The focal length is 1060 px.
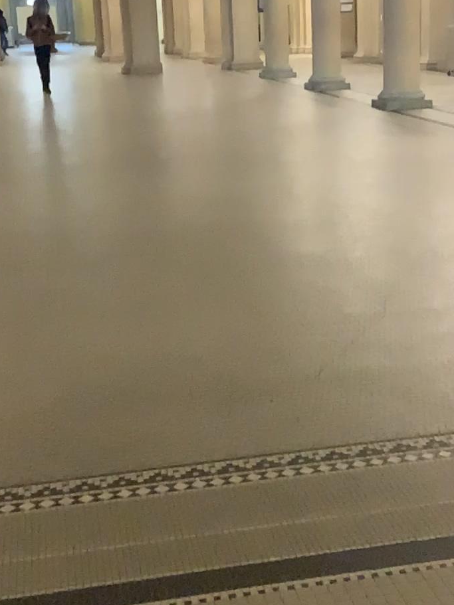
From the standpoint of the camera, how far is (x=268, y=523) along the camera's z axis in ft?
10.6

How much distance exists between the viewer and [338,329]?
4.96m

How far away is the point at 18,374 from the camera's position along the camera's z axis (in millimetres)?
4576

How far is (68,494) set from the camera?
11.5 feet

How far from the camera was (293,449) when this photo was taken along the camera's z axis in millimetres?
3764

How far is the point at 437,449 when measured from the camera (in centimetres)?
370

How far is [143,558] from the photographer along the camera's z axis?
3.06 metres

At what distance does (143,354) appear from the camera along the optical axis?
187 inches

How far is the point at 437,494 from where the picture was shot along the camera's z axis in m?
3.36
